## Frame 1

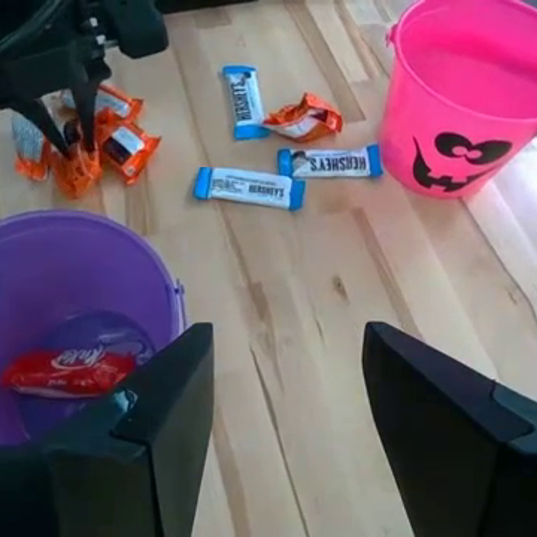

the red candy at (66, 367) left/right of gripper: Left.
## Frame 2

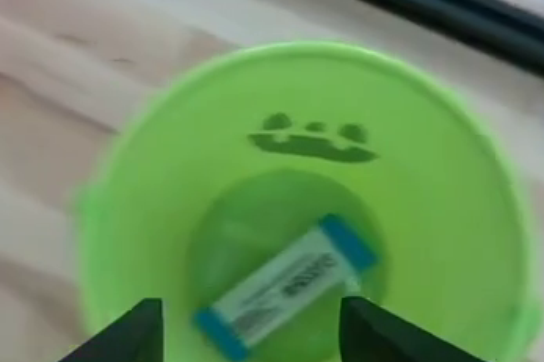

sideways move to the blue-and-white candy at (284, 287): 0.9 inches to the right.
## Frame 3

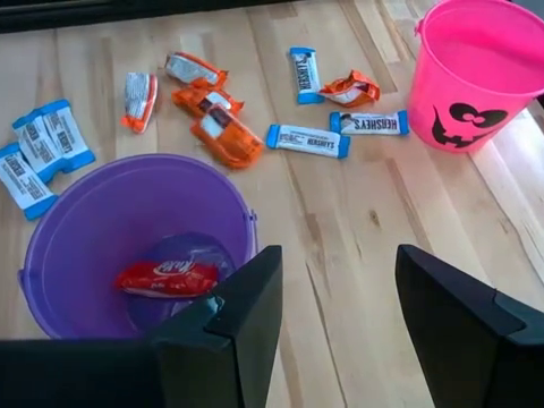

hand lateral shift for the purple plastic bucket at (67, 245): 7.5 inches to the left.
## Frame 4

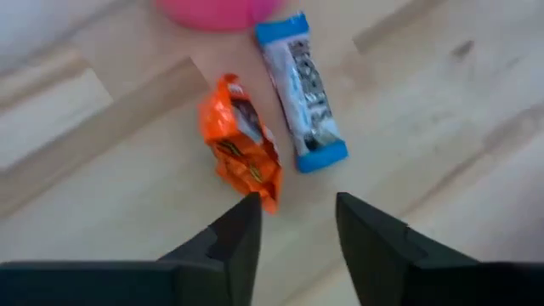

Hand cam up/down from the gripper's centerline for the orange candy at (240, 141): Up.
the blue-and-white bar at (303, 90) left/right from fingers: 0.3 inches to the right.
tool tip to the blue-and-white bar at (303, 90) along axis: 2.9 inches.
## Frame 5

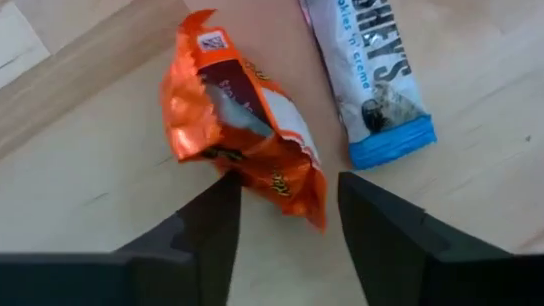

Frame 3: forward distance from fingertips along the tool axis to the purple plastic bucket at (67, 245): 5.6 inches.
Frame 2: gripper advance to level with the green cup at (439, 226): 3.8 inches.
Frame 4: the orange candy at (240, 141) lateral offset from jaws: 1.1 inches to the left.
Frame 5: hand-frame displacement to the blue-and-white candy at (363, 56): 1.0 inches to the right, 1.6 inches up, 0.7 inches forward.
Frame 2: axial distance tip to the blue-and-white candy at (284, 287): 5.6 inches.
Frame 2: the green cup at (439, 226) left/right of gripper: Right.
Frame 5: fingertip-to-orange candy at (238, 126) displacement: 0.6 inches to the left, 1.0 inches up, 0.5 inches back.
